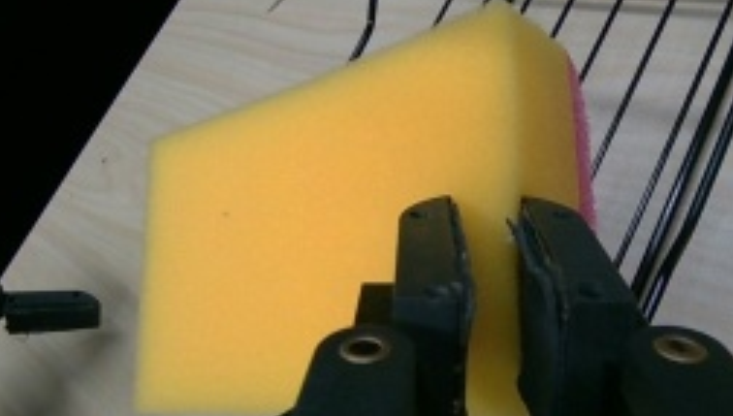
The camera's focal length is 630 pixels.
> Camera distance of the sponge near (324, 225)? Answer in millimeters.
Roughly 140 millimeters.
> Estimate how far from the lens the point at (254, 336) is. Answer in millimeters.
I'd say 153 millimeters.
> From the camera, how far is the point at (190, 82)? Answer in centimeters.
40.8 centimeters.
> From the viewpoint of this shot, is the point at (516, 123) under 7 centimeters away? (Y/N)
N
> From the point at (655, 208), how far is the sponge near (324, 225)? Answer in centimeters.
Roughly 12.2 centimeters.
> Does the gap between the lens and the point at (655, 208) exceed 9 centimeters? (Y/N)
Y
